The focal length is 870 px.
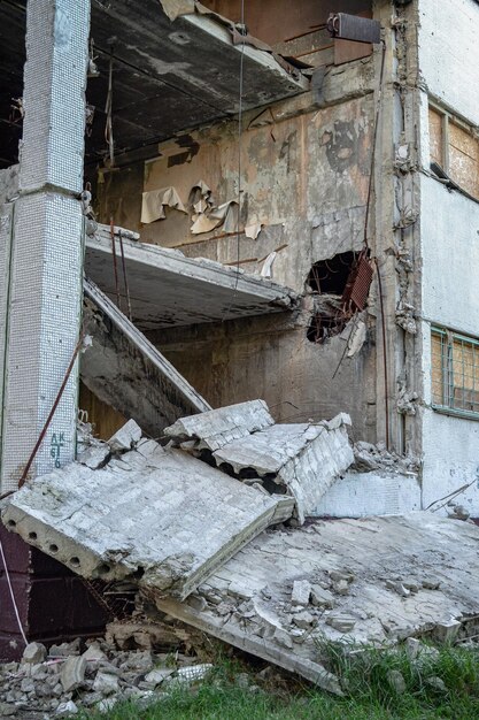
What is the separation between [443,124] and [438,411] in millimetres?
4114

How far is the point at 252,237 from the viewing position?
40.3ft

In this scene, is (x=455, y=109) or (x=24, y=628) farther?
(x=455, y=109)

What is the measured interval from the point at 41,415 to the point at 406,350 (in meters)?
5.52

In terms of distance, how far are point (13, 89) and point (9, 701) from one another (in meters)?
8.62

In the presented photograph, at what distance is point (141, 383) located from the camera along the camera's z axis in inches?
372

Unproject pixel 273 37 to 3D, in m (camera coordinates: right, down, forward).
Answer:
(0.50, -4.68, 12.57)

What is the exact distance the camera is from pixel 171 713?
4.96 metres

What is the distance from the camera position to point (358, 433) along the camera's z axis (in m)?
11.1

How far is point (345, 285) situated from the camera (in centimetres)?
1168

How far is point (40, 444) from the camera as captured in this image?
22.9 ft

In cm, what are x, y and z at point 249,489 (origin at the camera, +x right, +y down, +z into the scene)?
(9, 114, 763)

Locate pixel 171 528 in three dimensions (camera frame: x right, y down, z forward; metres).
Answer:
(-0.52, 1.29, 6.62)

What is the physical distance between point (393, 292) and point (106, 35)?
473 centimetres

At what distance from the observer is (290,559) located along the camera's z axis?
23.6ft

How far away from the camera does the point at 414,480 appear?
10750 millimetres

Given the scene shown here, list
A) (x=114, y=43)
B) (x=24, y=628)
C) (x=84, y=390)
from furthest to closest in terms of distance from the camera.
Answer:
(x=84, y=390)
(x=114, y=43)
(x=24, y=628)

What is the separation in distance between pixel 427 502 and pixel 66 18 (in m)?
7.15

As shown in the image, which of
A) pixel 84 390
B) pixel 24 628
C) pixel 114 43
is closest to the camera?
pixel 24 628

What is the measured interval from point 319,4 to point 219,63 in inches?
74.6

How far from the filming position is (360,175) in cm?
1143

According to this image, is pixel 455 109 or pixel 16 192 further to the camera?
pixel 455 109

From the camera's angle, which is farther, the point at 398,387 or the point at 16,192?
the point at 398,387
